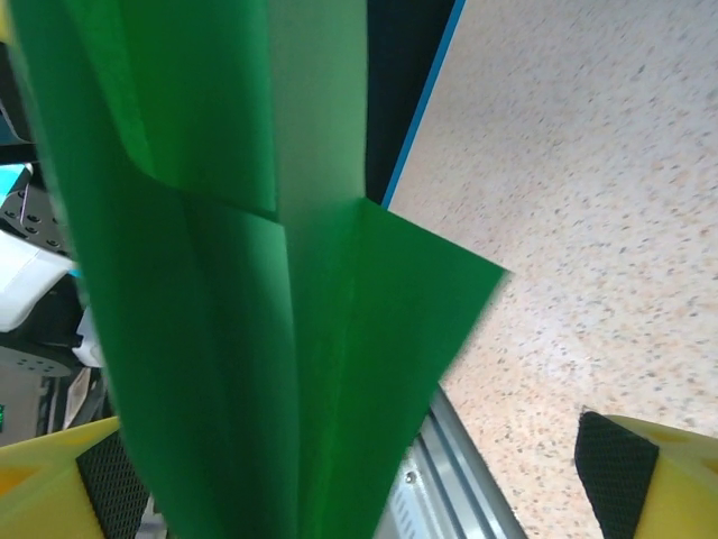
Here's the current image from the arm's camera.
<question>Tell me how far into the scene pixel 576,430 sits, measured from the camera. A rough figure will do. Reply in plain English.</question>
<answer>About 27 centimeters.</answer>
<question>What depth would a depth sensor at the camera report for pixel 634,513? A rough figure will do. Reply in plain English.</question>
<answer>8 centimeters or so.</answer>
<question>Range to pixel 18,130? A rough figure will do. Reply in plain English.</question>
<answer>About 11 centimeters from the camera.</answer>
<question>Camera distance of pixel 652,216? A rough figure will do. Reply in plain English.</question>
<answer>It's about 25 centimeters away.</answer>
